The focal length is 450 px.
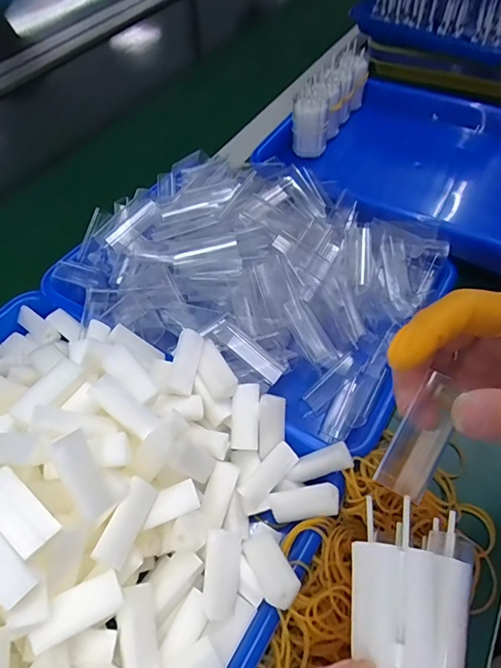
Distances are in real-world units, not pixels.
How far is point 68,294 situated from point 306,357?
0.224 meters

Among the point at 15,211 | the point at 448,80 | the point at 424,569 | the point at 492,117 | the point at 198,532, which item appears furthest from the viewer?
the point at 15,211

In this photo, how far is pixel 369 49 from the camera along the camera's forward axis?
72.3 centimetres

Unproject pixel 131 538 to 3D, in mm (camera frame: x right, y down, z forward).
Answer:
(-66, 113, 247)

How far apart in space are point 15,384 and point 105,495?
0.375 feet

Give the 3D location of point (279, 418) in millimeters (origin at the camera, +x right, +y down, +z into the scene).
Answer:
(20, 59, 316)

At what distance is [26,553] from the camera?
211 millimetres

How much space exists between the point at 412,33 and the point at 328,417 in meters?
0.598

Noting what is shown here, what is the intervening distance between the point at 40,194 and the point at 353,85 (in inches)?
58.41

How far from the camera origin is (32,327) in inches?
15.68

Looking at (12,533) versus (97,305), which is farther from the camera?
(97,305)

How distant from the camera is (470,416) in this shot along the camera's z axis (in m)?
0.180

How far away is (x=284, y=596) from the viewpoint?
0.245 metres

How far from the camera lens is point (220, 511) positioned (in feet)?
0.978

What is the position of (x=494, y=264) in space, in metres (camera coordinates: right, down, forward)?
(0.236, -0.067, 0.433)

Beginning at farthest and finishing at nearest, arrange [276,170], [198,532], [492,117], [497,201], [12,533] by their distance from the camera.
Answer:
[492,117] → [497,201] → [276,170] → [198,532] → [12,533]

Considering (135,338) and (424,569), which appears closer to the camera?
(424,569)

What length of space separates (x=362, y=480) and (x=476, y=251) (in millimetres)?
258

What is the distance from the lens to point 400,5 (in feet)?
2.183

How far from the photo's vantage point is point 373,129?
0.622 meters

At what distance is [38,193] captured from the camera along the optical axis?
1.706 m

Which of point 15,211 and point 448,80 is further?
point 15,211

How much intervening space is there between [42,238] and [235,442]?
168.3cm
